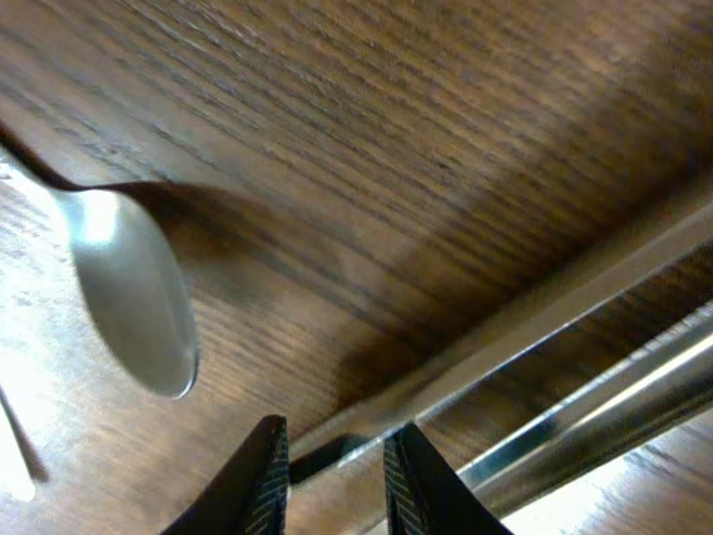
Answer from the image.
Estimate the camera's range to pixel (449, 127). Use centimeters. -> Roughly 7.9 centimeters from the viewpoint.
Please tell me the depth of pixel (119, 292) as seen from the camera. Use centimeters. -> Looks like 9.5 centimeters.
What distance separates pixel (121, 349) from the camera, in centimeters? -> Close to 10.6 centimeters.
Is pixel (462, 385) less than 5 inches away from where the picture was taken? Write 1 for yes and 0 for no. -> 1
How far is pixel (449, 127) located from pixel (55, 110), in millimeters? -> 71 millimeters or so.
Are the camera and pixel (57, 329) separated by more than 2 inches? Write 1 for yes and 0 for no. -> 1
